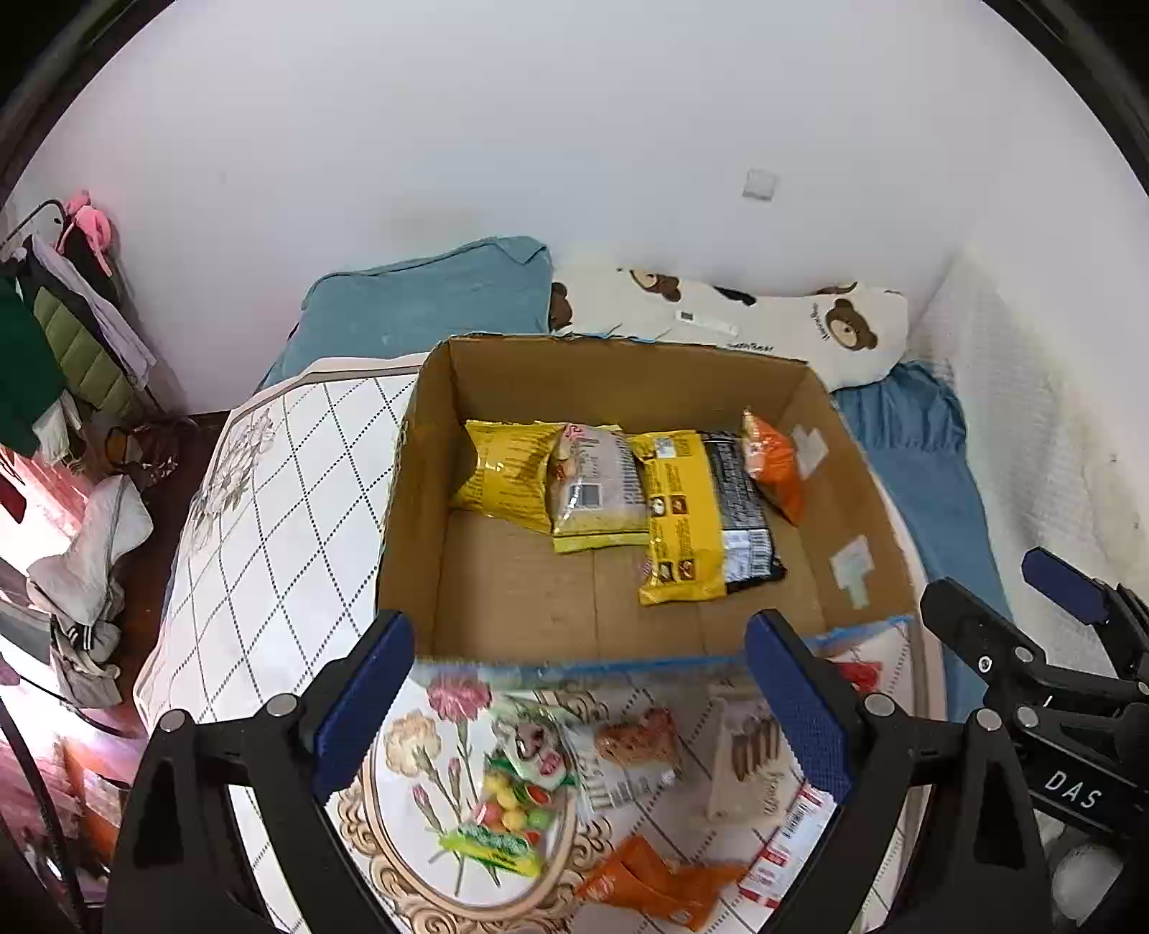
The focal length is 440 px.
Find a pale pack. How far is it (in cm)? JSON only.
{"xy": [596, 488], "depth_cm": 33.3}
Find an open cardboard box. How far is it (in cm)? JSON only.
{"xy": [412, 503], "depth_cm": 26.5}
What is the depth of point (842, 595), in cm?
29.8
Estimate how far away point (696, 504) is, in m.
0.332
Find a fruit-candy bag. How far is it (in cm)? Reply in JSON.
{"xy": [510, 797], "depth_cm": 24.6}
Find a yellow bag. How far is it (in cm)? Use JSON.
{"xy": [502, 475], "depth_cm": 32.8}
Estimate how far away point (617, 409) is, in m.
0.383
